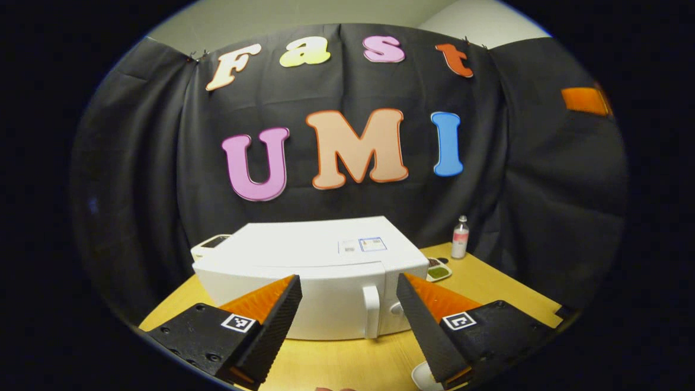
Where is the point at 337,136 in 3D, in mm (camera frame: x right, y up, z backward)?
(-35, 232, -627)

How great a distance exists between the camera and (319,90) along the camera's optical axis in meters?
0.618

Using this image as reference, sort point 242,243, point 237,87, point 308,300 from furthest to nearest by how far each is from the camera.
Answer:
1. point 237,87
2. point 242,243
3. point 308,300

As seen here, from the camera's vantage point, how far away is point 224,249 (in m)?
0.305

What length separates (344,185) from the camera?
659 mm

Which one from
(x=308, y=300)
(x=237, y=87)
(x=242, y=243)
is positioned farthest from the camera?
(x=237, y=87)

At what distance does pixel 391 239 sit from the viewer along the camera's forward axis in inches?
13.25

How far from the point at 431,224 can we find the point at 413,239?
0.331 feet

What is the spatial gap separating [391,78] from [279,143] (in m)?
0.532

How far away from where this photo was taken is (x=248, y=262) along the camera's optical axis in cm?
26.3

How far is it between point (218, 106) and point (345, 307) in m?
0.940

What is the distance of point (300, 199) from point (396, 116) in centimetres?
48.9

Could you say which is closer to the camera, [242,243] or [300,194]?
[242,243]

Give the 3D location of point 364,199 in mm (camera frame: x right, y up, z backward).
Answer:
(61, -18, -674)

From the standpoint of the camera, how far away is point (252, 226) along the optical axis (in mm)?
459

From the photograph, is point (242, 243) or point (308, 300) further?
point (242, 243)

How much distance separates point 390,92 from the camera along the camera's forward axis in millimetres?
620

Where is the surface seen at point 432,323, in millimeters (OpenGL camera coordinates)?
(45, -77, -71)

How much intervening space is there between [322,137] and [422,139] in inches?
14.89

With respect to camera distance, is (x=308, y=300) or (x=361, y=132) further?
(x=361, y=132)

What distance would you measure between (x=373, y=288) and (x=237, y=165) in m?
0.675

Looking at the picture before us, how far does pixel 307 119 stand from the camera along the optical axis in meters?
0.622

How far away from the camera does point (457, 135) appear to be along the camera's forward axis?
0.662 metres
